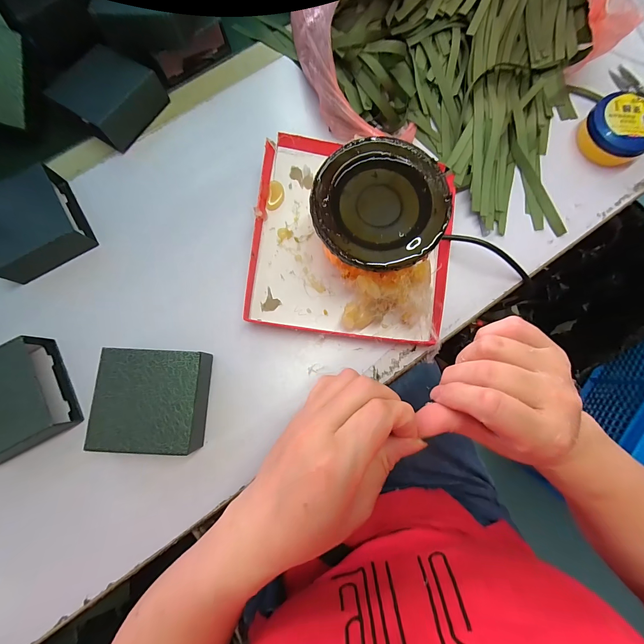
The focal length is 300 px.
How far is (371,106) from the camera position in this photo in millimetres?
333

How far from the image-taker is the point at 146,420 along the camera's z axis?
26.5 cm

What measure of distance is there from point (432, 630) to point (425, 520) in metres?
0.163

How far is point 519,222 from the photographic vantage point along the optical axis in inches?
13.17

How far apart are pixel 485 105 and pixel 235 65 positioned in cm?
30.4

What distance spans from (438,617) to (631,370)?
75.3 cm

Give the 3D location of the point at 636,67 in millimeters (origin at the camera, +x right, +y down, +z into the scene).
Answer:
(383, -310, 366)

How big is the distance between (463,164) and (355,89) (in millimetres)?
145

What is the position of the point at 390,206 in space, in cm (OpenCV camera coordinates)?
(6.0, -10.0, 26.2)

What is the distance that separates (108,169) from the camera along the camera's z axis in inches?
13.84

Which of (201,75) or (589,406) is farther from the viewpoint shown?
(589,406)

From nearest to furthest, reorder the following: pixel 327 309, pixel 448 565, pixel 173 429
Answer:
1. pixel 448 565
2. pixel 173 429
3. pixel 327 309

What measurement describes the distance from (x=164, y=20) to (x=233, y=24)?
0.401 ft

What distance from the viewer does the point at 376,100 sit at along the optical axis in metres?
0.336

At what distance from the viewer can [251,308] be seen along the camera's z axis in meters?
0.310

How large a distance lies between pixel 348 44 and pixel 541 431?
399mm

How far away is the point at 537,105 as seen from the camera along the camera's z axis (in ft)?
1.169

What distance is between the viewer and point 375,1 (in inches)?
12.88

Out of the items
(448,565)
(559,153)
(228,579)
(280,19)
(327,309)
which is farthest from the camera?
(280,19)

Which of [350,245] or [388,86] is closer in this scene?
[350,245]

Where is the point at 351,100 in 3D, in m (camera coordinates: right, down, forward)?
(0.033, -0.246, 0.335)

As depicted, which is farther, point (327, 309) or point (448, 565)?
point (327, 309)

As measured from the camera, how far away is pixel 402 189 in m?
0.262
